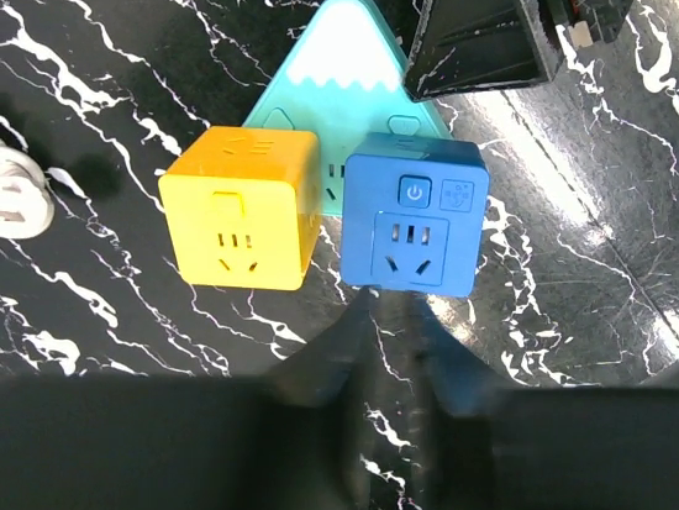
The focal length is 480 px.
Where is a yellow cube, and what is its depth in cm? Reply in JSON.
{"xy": [240, 193], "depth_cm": 20.5}
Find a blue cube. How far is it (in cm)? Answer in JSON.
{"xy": [415, 193], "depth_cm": 19.5}
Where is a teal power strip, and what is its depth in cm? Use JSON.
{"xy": [336, 88], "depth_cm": 24.0}
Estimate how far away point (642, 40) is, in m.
0.269
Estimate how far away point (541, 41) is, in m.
0.171
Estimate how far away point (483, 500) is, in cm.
5.8
